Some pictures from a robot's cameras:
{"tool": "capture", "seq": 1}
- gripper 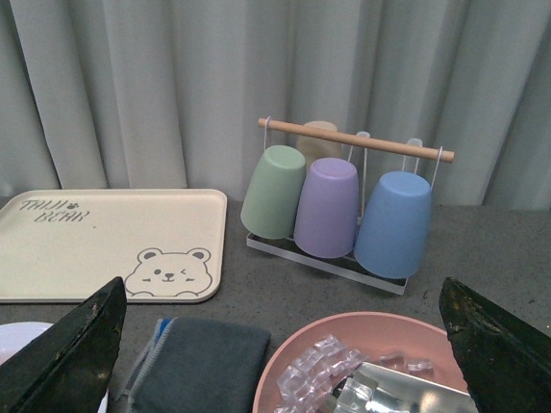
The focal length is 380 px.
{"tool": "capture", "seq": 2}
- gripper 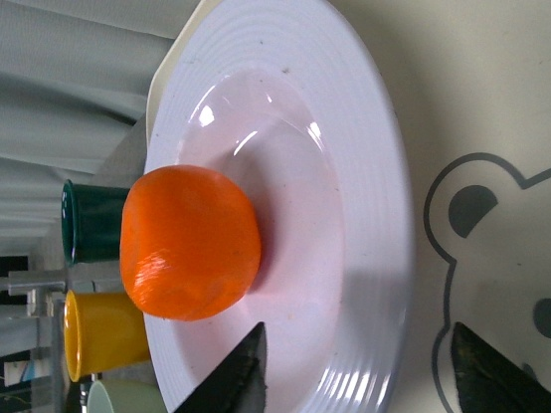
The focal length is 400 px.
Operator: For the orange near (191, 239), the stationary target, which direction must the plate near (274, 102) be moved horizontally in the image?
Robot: left
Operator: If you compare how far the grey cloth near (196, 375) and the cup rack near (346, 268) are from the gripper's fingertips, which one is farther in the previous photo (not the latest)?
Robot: the cup rack
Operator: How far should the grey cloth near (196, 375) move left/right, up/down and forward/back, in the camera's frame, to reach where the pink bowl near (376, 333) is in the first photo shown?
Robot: right: 16.3 centimetres, up: 5.4 centimetres, back: 3.9 centimetres
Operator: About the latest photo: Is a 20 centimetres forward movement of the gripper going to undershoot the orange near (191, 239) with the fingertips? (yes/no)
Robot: no
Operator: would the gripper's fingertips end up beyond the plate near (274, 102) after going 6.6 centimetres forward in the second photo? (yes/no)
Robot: no
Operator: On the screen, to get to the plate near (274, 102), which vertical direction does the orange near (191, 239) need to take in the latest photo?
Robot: up
